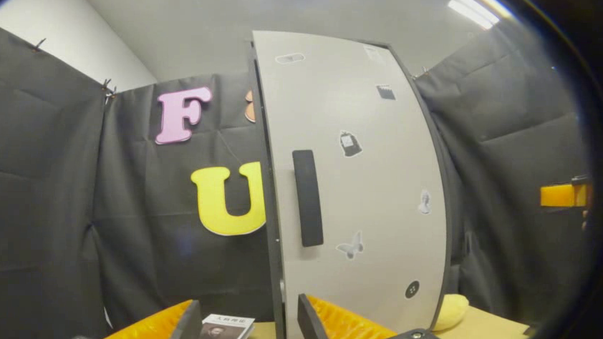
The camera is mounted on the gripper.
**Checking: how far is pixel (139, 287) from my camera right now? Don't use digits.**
seventy centimetres

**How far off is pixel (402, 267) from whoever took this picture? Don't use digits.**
forty-two centimetres

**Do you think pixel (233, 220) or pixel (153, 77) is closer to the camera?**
pixel (233, 220)

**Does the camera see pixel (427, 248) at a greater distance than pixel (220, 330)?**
nope

